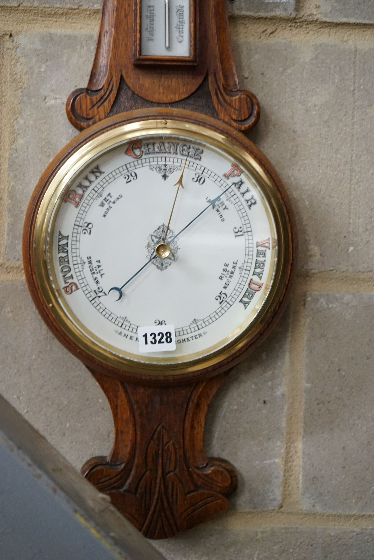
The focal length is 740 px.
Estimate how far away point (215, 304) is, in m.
0.634
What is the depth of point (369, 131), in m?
0.670
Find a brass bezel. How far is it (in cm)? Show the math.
Pixel: (111, 143)
Edges: (86, 143), (239, 351)
Size in the image = sqrt((239 - 86)^2 + (351 - 143)^2) = 258 px
Physical size ≈ 22.0 cm
Distance from the camera = focal length * physical size / size in the image = 740 * 22.0 / 258 = 63.1 cm
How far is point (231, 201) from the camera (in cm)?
63.3
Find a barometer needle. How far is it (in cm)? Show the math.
Pixel: (175, 237)
Edges: (109, 293), (230, 185)
Size in the image = sqrt((230 - 109)^2 + (293 - 185)^2) = 162 px
Physical size ≈ 13.9 cm
Distance from the camera = focal length * physical size / size in the image = 740 * 13.9 / 162 = 63.5 cm
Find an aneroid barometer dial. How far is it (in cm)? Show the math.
Pixel: (161, 247)
Edges: (38, 216), (285, 276)
Size in the image = sqrt((285 - 38)^2 + (276 - 216)^2) = 254 px
Physical size ≈ 21.8 cm
Distance from the camera = focal length * physical size / size in the image = 740 * 21.8 / 254 = 63.5 cm
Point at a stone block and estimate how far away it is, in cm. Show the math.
Pixel: (43, 115)
Edges: (8, 256), (63, 33)
Size in the image = sqrt((63 - 8)^2 + (256 - 33)^2) = 230 px
Physical size ≈ 20.6 cm
Distance from the camera = focal length * physical size / size in the image = 740 * 20.6 / 230 = 66.3 cm
